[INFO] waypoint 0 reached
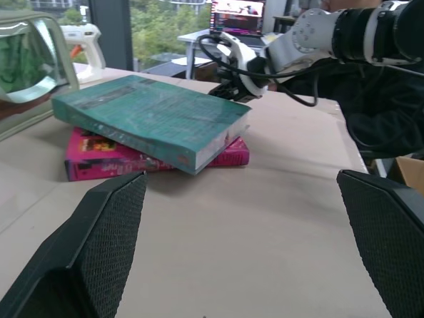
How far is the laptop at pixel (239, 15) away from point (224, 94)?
Estimated: 106.4 cm.
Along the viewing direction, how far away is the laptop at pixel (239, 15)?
Depth: 132.9 cm.
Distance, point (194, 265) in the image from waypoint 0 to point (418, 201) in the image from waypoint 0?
Best guess: 20.2 cm.
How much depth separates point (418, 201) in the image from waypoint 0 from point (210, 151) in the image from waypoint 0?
Point (210, 151) in the image from waypoint 0 is 26.1 cm farther back.
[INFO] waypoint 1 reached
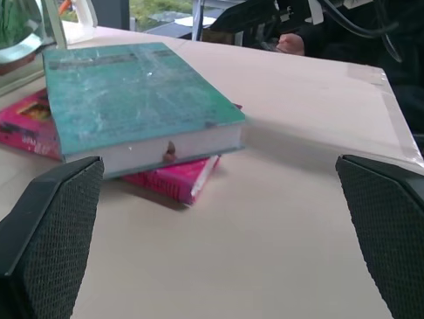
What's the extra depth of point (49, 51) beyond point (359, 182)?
Something like 33.8 cm.
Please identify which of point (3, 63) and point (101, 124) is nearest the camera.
That would be point (101, 124).
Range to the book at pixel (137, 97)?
Roughly 33.9 cm from the viewpoint.
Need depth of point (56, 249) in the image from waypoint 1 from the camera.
I'd say 6.7 cm.
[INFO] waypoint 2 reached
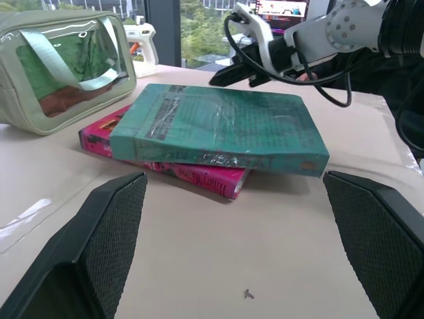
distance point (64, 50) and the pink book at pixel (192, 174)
Roughly 29.2 cm in a straight line.
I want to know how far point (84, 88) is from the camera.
Its depth is about 41.4 cm.
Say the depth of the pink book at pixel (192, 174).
29.5 cm, roughly.
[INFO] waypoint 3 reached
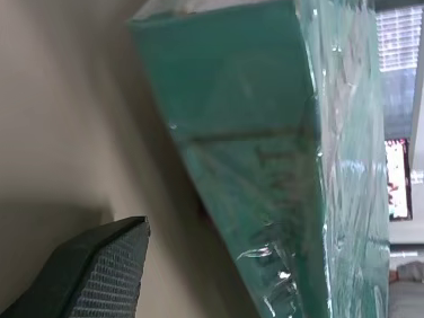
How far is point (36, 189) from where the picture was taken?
Close to 8.4 cm.
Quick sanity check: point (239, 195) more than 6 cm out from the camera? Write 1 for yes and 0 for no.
1
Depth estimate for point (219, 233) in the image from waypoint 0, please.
Maybe 27.4 cm.
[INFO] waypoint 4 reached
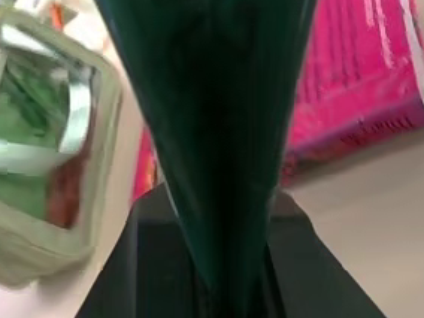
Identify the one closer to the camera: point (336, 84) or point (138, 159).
Point (336, 84) is nearer the lens.
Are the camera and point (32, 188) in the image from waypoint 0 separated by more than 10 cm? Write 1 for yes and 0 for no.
1
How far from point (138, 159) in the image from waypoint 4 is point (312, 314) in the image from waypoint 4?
~43.9 cm
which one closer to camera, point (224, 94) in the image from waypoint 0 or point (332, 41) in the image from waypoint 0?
Point (332, 41) in the image from waypoint 0 is in front.
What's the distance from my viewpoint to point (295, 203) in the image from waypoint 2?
I'd say 27.8 cm.
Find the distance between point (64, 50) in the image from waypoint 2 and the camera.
Close to 39.6 cm.
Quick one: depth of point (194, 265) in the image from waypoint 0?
It's about 24.1 cm away.
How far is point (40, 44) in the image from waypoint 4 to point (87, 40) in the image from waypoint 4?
They're about 14.4 cm apart.
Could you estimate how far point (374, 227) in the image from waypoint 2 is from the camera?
I'd say 7.1 cm.
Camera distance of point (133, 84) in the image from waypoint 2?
Somewhere near 53.5 cm.
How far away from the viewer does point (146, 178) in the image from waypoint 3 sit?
Maybe 11.9 cm.
